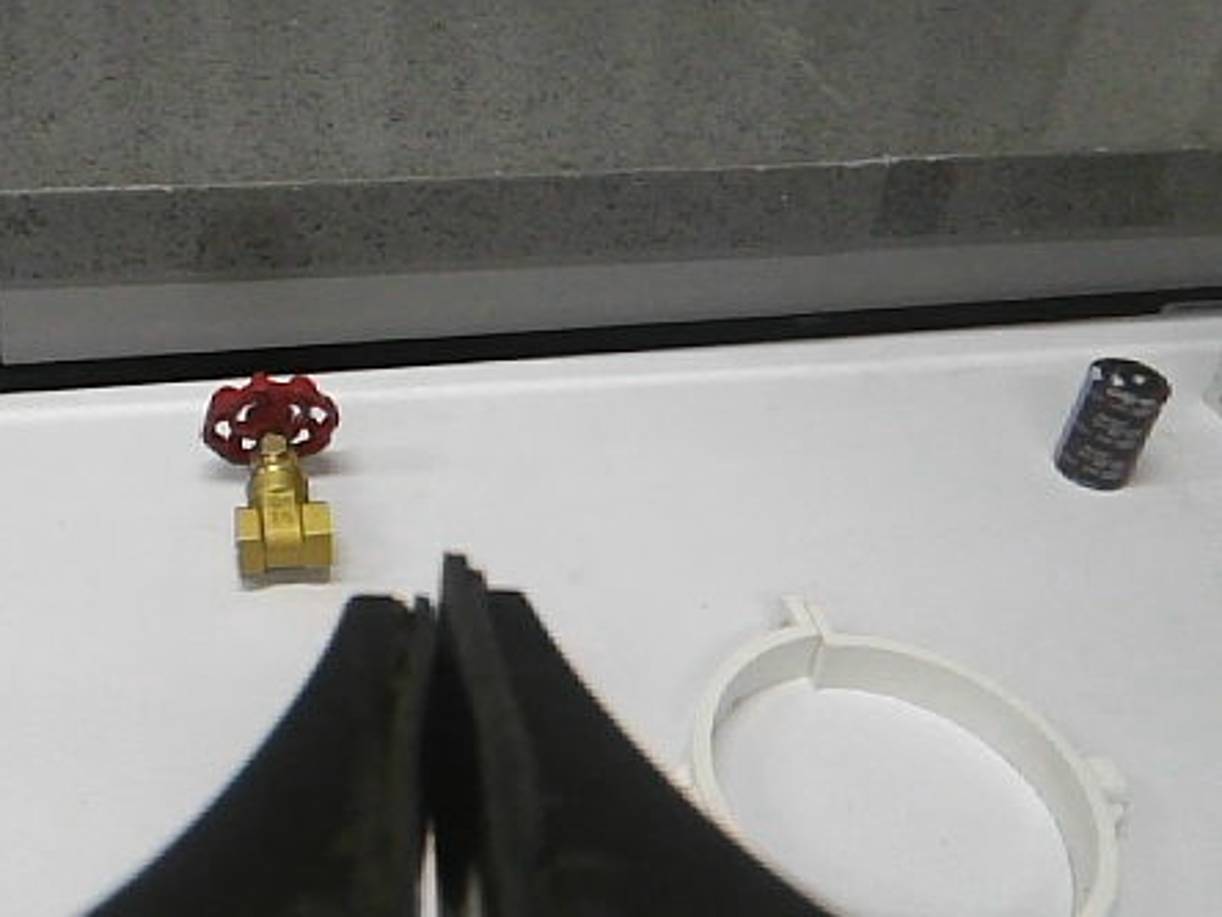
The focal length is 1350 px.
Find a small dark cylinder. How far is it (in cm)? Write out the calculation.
Position in the image: (1124, 392)
Endpoints: (1081, 482), (1138, 363)
Apparent size = √((1138 − 1081)² + (482 − 363)²) = 132 px
Real size ≈ 5.1 cm
Depth = focal length × real size ÷ apparent size = 1350 × 5.1 ÷ 132 = 52.2 cm
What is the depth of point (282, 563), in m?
0.476
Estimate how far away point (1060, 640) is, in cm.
47.3
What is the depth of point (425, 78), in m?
0.596
